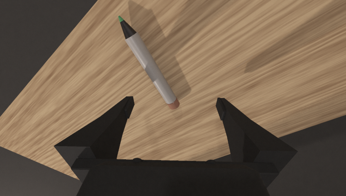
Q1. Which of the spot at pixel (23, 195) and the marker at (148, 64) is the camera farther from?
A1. the spot at pixel (23, 195)

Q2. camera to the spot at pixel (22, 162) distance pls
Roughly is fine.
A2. 24 centimetres

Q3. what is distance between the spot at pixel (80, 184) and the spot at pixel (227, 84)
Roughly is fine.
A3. 34 centimetres

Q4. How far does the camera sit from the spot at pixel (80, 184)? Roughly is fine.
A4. 29 centimetres

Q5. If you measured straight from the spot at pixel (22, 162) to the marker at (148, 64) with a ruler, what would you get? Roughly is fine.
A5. 30 centimetres

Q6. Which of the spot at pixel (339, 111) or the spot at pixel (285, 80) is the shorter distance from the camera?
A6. the spot at pixel (285, 80)

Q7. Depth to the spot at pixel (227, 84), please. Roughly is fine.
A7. 14 centimetres

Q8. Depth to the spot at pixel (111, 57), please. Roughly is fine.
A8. 13 centimetres

